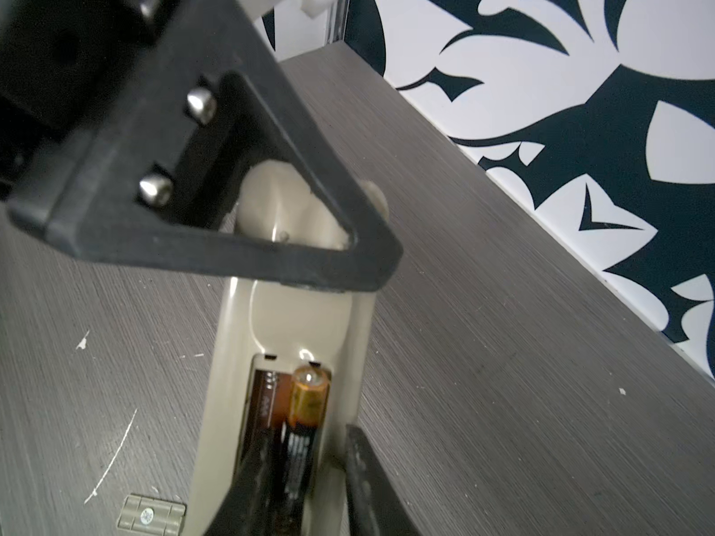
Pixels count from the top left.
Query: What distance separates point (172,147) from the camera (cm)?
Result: 6.1
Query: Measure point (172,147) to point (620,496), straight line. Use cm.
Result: 49.1
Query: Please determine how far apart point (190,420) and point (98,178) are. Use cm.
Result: 30.9
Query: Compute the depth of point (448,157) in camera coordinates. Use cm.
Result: 54.2
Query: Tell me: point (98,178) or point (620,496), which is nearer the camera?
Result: point (98,178)
